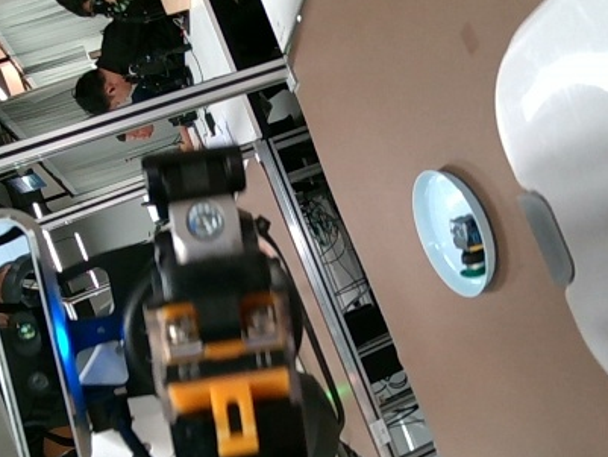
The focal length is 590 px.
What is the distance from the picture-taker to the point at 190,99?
1.29m

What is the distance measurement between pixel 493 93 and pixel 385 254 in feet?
1.80

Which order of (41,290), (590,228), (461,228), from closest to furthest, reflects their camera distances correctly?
(41,290)
(590,228)
(461,228)

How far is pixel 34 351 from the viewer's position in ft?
0.92

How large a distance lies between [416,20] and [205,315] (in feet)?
2.25

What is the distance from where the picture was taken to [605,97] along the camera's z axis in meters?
0.29

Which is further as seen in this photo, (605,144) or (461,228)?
(461,228)

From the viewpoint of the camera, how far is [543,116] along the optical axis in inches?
13.32

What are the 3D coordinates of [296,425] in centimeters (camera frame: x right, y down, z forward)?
(-0.2, 5.4, 15.6)

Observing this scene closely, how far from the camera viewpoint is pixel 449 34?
0.69 metres

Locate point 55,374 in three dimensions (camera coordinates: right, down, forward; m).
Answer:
(-0.120, 0.071, 0.280)

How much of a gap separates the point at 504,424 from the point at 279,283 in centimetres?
86.8

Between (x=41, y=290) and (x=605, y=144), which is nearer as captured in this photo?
(x=41, y=290)

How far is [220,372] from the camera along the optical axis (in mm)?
150

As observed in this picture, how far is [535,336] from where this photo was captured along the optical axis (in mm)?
728

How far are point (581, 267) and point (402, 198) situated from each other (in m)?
0.64

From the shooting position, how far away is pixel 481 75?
0.66m

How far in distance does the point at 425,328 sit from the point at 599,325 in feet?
2.48

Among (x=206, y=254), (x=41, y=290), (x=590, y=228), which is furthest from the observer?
(x=590, y=228)

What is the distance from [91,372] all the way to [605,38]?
295 millimetres

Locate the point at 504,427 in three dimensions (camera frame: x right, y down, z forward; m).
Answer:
(0.319, 0.317, 0.909)

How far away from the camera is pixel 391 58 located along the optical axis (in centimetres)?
85.0

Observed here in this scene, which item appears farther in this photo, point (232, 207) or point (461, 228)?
point (461, 228)
